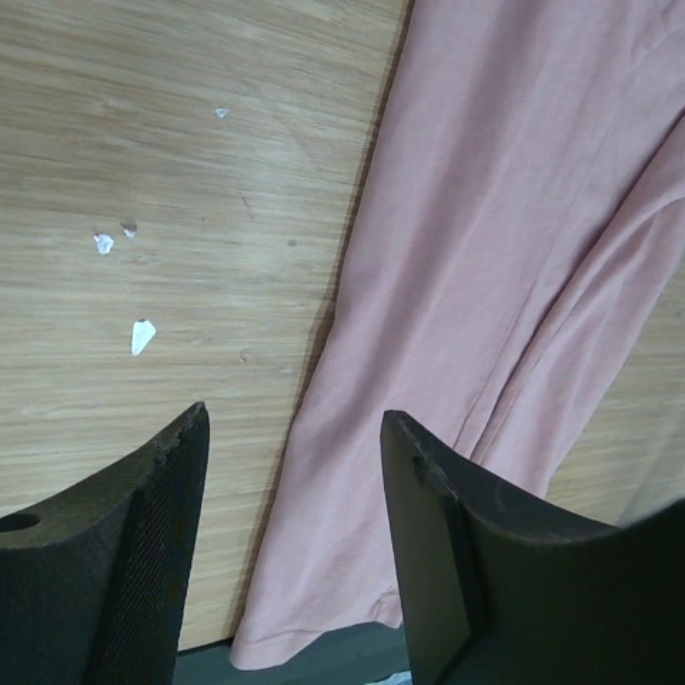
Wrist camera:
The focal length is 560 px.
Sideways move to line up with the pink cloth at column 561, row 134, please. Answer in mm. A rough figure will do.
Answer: Should be 119 mm to the right.
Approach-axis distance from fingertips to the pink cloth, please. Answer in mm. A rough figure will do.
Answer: That'd be 153 mm.
